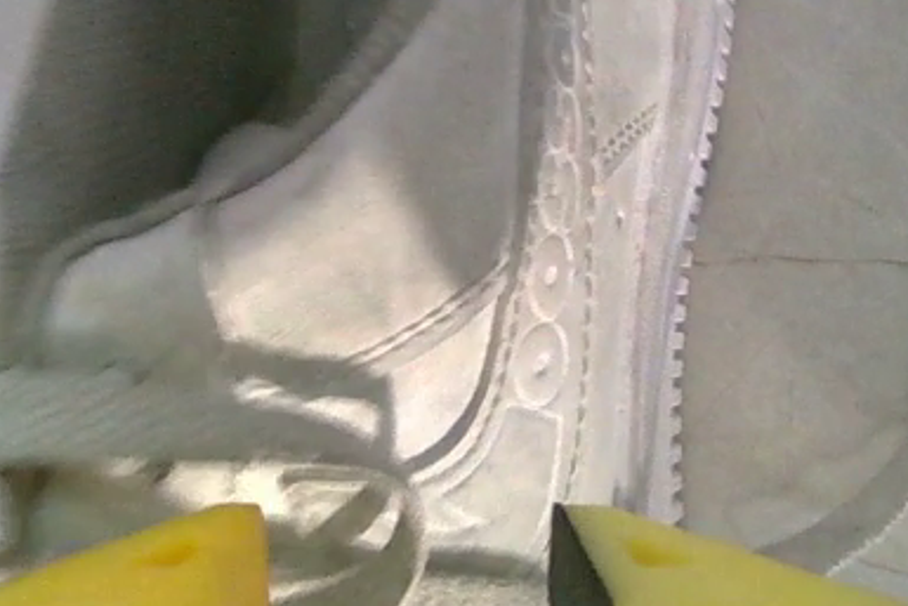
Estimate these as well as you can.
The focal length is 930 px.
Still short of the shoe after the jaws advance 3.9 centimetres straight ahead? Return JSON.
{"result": false}

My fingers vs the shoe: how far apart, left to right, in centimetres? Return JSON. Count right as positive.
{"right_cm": -0.6}

